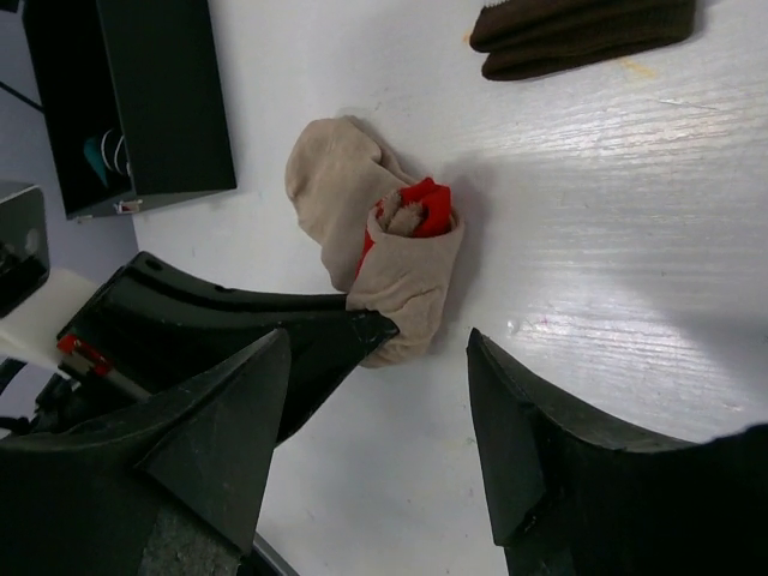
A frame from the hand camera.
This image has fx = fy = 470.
For the brown sock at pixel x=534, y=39 to end up horizontally centred in the image, which way sideways does it need to move? Return JSON. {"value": "left"}
Straight-line distance from the fingertips of the gripper to the red fabric at pixel x=430, y=195: greater than 13 cm? Return JSON. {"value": false}
In the photo, compared with the brown sock, is the red fabric at pixel x=430, y=195 down or up? Return JSON. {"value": "down"}
